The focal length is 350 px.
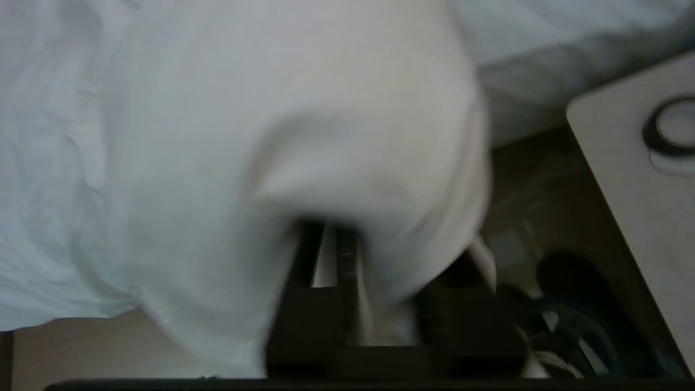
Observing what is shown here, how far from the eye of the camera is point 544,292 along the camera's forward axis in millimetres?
789

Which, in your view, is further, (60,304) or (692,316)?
(60,304)

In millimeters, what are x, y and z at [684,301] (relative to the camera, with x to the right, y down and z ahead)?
(306, 92, 311)

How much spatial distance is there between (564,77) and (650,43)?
0.08m

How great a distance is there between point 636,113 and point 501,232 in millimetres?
539

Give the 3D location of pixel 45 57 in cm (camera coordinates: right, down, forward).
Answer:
(-50.4, -23.7, 58.5)

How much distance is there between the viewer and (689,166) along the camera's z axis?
319mm

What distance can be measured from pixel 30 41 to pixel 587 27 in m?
0.84

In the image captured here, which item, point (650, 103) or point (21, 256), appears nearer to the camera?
point (650, 103)

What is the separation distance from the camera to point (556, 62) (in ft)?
1.22

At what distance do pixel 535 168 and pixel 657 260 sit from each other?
1.798 feet

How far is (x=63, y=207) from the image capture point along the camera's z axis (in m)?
0.48

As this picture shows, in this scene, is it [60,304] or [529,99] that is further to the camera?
[60,304]

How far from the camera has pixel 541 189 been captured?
82.1 cm

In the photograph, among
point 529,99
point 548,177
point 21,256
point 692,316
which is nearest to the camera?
point 692,316

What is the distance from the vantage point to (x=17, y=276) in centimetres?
61.7

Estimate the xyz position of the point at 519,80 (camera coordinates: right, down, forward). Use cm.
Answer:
(19.5, -13.3, 39.0)

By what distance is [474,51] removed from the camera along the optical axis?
0.38m

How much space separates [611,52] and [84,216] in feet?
2.26

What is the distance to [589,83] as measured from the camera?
0.41 m

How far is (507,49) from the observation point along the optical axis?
363 millimetres

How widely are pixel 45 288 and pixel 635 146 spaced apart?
0.88m

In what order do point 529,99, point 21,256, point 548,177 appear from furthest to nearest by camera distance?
point 548,177 > point 21,256 > point 529,99
